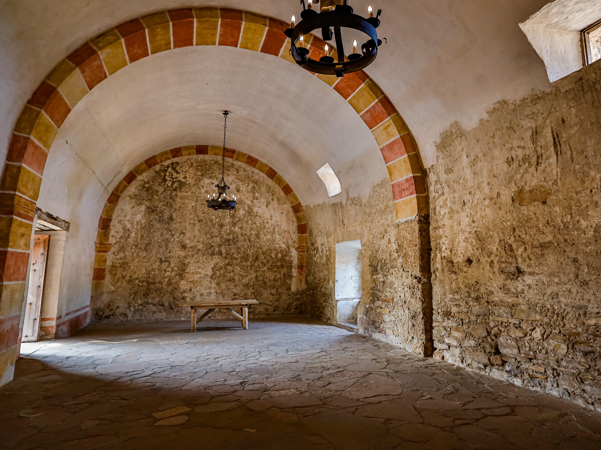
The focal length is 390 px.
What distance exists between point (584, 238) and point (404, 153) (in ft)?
8.45

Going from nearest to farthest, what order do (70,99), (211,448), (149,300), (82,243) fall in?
1. (211,448)
2. (70,99)
3. (82,243)
4. (149,300)

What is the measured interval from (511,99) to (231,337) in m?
5.46

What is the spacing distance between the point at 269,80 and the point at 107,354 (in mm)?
4660

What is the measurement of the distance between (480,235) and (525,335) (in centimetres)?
113

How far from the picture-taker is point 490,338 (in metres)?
4.04

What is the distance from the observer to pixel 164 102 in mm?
6935

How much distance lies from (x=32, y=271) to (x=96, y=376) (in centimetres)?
329

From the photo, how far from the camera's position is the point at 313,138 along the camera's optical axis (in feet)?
24.2

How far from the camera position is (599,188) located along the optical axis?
299 centimetres

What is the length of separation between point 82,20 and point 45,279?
4449 mm

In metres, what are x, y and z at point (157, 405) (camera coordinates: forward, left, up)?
(3.33, 1.16, -1.47)

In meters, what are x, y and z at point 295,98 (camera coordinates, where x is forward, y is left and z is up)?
(6.55, 0.08, 2.16)

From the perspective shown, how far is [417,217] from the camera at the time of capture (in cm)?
517

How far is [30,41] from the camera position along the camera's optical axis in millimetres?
3562

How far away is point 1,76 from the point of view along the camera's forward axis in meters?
3.43

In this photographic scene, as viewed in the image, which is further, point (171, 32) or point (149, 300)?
point (149, 300)

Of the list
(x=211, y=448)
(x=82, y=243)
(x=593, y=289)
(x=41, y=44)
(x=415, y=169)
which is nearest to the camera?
(x=211, y=448)

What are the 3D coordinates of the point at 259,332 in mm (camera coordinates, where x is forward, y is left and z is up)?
(7368, 738, -1983)

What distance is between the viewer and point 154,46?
475 cm

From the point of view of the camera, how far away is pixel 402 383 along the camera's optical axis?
151 inches

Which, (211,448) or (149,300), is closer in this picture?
(211,448)
